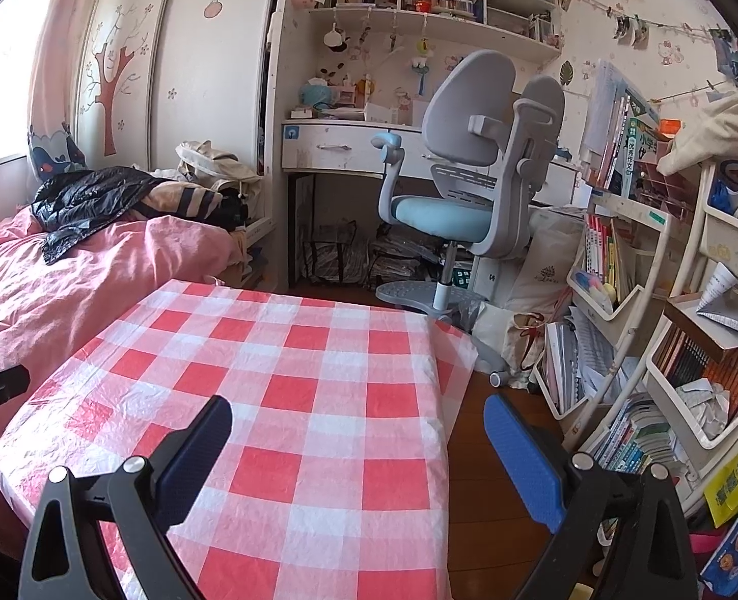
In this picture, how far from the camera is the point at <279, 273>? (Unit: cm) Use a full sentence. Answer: The estimated depth of the point at <279, 273> from the camera is 135.5 centimetres.
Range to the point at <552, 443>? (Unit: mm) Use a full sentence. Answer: From the viewpoint of this photo, the point at <552, 443> is 75 millimetres away.
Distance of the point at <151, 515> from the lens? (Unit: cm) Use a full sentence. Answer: Looking through the camera, the point at <151, 515> is about 4.3 centimetres away.
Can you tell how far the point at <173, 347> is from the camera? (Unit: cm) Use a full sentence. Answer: In this image, the depth of the point at <173, 347> is roughly 36.2 centimetres.
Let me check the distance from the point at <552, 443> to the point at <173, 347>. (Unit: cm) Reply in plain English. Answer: Straight-line distance, the point at <552, 443> to the point at <173, 347>: 43.0 centimetres.
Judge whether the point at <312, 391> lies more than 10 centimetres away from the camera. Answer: Yep
